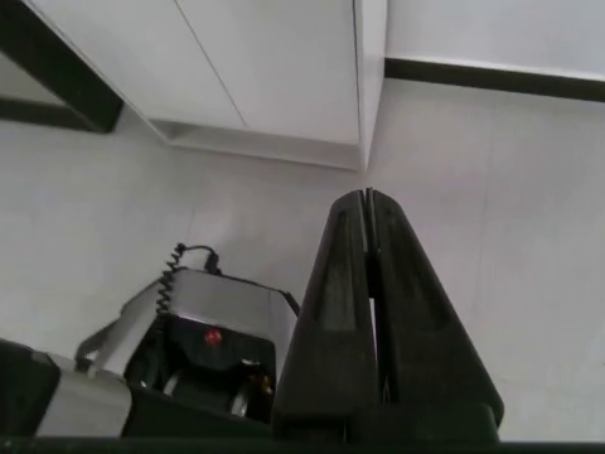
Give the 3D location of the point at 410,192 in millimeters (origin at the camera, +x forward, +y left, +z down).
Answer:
(984, -261, -84)

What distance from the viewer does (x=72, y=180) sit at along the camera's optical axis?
1.14 m

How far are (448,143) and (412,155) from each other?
3.58 inches

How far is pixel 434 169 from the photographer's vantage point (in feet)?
3.22

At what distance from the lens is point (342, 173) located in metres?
1.03

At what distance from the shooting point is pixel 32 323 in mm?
1107

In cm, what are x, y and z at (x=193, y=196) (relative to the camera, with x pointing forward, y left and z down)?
(108.3, 27.7, -8.0)

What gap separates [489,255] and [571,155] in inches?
12.26

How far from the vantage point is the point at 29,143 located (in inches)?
46.51

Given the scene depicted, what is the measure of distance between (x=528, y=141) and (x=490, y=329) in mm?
457

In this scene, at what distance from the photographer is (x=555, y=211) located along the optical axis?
92.0cm

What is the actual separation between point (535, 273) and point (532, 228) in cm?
10.3

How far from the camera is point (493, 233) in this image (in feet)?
3.07

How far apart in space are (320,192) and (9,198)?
2.755ft

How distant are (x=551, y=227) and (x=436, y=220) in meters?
0.26

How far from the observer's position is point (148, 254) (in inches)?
42.50

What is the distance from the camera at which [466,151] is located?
972 millimetres

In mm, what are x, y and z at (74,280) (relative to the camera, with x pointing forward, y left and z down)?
(1103, 579, 137)
